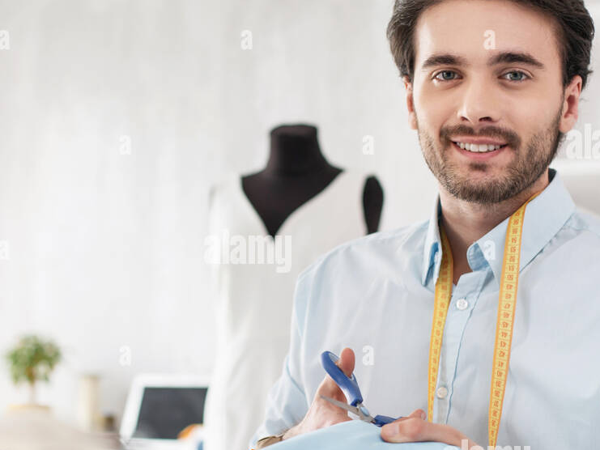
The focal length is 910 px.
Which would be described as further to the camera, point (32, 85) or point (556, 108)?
point (32, 85)

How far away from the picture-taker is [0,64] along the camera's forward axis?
4369 millimetres

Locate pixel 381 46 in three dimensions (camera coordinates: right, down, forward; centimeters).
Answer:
(32, -71, 375)

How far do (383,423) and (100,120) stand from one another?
3.43 metres

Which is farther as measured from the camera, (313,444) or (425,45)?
(425,45)

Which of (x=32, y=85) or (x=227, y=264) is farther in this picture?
(x=32, y=85)

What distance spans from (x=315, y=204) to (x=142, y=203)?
1651 millimetres

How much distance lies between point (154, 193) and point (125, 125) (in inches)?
13.9

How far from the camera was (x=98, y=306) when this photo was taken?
4.03 metres

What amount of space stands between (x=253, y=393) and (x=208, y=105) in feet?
6.10

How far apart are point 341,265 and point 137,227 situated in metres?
2.60

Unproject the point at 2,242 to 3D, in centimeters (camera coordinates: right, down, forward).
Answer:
(-139, 8, 421)

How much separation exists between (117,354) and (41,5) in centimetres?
172

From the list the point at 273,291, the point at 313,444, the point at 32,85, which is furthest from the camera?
the point at 32,85

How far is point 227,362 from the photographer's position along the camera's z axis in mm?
2480

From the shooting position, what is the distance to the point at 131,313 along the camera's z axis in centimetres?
396

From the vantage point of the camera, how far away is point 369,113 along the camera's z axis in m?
3.73

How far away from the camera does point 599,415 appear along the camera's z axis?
115cm

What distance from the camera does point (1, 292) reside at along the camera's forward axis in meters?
4.18

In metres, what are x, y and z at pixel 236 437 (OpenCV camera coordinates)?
(-0.17, 0.57, 2.43)

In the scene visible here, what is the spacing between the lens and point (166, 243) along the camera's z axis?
13.1 feet

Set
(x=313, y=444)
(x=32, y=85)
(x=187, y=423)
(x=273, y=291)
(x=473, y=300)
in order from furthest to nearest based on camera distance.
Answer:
(x=32, y=85) → (x=187, y=423) → (x=273, y=291) → (x=473, y=300) → (x=313, y=444)

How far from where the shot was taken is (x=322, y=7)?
388 cm
